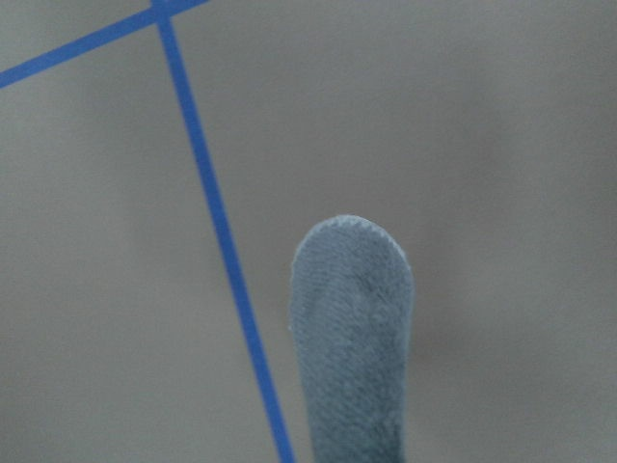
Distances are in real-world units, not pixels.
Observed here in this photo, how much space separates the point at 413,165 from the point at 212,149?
120 mm

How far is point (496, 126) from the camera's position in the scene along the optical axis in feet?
0.769

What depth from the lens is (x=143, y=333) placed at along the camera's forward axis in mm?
293

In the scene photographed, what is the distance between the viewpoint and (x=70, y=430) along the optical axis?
1.027 feet

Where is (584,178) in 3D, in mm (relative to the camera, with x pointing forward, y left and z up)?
(228, -141, 26)

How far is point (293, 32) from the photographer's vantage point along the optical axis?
0.837 ft

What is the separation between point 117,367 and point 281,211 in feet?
0.515

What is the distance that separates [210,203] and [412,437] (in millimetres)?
183

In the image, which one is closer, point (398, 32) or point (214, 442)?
point (398, 32)

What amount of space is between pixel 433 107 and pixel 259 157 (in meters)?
0.102

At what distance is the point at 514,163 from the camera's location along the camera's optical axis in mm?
234

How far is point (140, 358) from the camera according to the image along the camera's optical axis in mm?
295

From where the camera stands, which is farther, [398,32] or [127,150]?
[127,150]

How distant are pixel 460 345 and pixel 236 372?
0.136 metres

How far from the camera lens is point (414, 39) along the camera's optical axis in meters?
0.241

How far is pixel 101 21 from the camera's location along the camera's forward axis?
0.925 feet

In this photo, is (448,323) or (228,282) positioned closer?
(448,323)

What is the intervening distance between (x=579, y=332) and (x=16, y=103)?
1.228 feet

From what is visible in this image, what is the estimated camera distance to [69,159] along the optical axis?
0.295 metres

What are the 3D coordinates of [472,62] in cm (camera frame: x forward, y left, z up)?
(23.5, -8.6, 8.8)

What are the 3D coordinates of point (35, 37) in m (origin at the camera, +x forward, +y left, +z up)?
(0.294, 0.182, 0.128)
